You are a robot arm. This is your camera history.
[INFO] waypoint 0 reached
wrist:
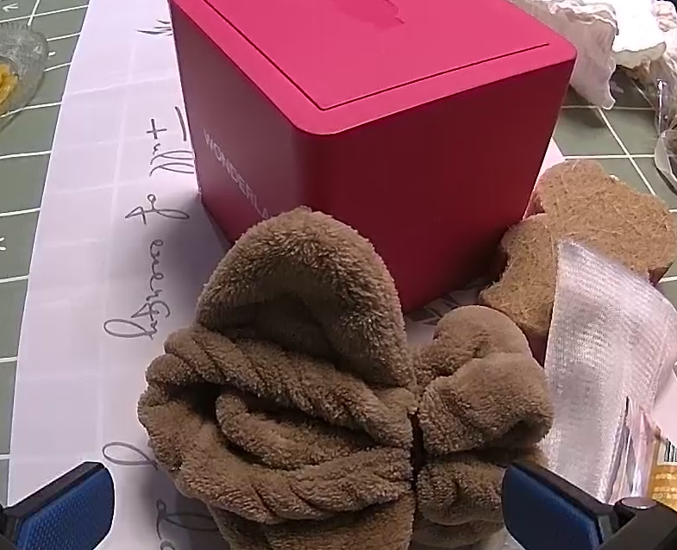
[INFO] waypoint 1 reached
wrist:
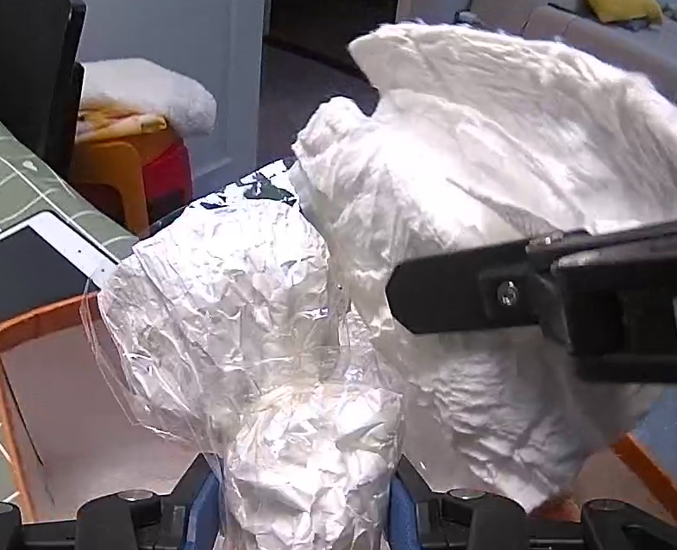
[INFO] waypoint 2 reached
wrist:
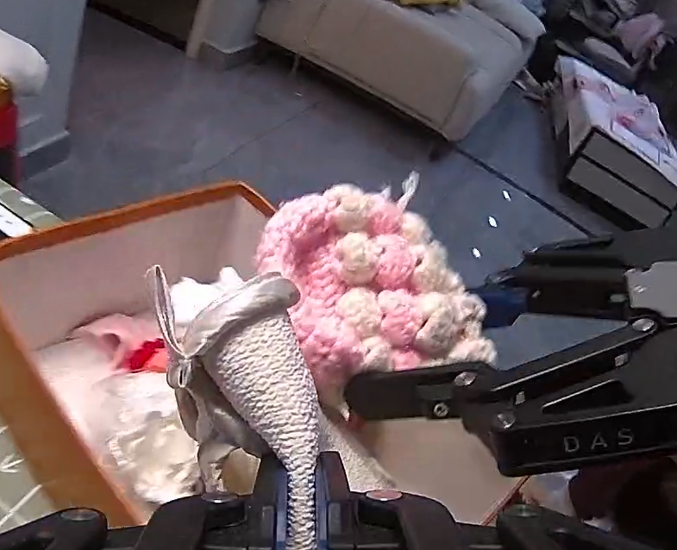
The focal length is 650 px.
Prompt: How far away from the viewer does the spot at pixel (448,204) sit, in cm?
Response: 239.0 centimeters

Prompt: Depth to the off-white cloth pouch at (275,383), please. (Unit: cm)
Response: 14.2 centimeters

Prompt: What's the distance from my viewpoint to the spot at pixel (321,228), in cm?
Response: 22.3 centimeters

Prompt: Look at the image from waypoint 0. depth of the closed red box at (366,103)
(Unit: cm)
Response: 18.7 centimeters

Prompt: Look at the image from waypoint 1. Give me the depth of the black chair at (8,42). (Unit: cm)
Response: 61.9 centimeters

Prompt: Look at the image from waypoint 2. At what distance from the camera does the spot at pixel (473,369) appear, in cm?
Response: 20.7 centimeters

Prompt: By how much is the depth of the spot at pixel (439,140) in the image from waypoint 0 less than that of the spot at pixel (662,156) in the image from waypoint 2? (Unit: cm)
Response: 249.2 centimeters

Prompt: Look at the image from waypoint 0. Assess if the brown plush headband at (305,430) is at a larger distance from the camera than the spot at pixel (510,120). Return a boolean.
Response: False

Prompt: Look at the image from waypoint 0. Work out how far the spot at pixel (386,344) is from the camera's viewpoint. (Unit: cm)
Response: 18.3 centimeters

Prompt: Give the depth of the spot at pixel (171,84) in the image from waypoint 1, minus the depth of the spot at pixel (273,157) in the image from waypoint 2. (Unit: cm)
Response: -116.1 centimeters

